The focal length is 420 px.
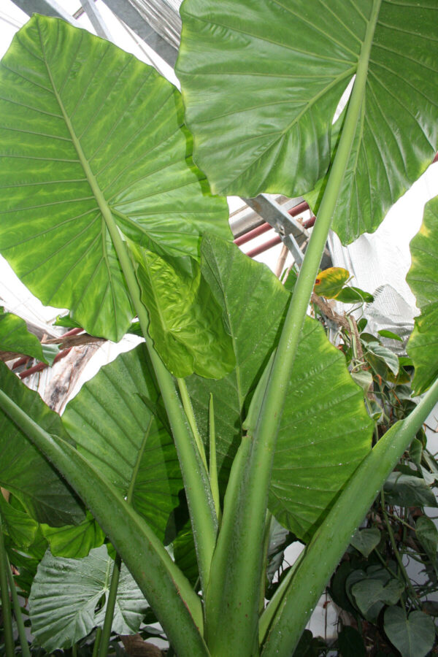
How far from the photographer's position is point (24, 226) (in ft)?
2.91

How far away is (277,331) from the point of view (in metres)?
0.71

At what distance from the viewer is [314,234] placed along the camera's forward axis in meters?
0.57

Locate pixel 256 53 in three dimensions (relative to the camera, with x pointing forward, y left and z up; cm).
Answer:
(68, -6, 44)

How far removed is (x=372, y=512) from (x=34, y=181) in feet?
5.32

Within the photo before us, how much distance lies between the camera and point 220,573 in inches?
19.3

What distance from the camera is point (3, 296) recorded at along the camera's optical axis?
174 inches

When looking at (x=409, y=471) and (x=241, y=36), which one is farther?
(x=409, y=471)

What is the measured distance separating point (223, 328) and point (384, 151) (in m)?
0.51

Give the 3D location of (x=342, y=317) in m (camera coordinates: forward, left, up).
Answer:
(1.87, -0.54, 0.05)

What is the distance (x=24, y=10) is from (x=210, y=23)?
1444 mm

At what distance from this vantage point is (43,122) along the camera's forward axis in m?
0.79

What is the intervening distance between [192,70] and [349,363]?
1.48 m

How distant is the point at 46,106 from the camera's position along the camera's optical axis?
2.56 feet

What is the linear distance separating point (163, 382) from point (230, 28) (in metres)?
0.55

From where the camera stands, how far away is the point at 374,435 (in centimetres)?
178

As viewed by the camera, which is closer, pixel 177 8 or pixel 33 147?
pixel 33 147

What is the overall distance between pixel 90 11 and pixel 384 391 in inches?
88.3

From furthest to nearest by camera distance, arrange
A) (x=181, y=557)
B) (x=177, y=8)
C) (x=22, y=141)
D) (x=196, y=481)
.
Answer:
(x=177, y=8)
(x=181, y=557)
(x=22, y=141)
(x=196, y=481)

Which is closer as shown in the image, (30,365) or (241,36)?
(241,36)

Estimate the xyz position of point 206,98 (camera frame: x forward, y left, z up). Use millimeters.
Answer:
(669, 20, 364)

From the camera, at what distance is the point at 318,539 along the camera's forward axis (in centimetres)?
49

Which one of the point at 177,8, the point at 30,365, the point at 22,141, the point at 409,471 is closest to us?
the point at 22,141
